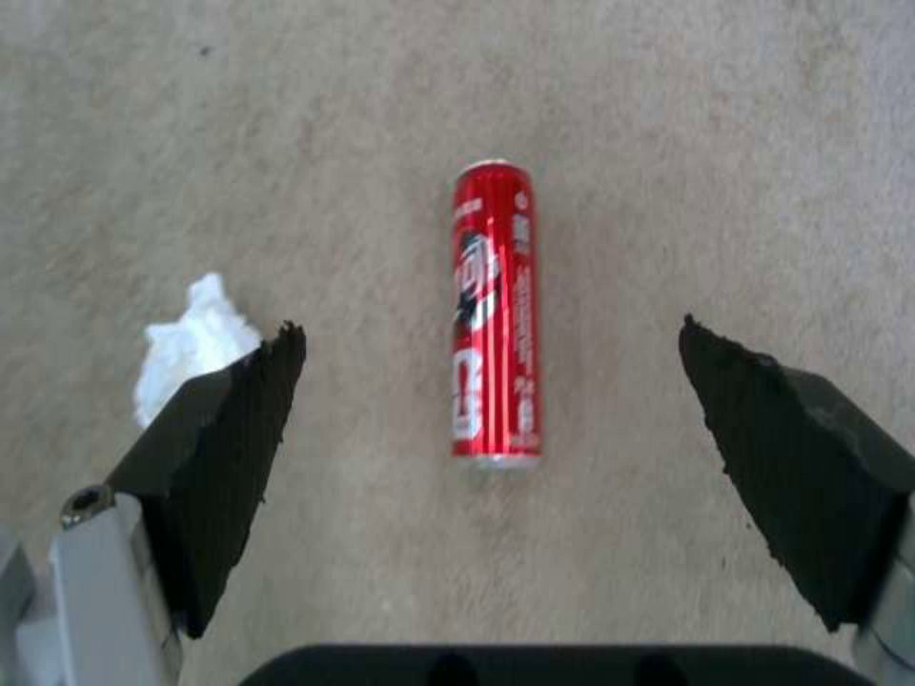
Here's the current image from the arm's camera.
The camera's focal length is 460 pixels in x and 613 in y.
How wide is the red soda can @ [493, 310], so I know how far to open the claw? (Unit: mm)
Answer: 51 mm
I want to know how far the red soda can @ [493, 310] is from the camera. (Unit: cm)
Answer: 28.6 cm
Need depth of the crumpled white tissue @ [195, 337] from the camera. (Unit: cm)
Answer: 33.4 cm
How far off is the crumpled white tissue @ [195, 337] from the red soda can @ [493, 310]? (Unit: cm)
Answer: 21.8 cm
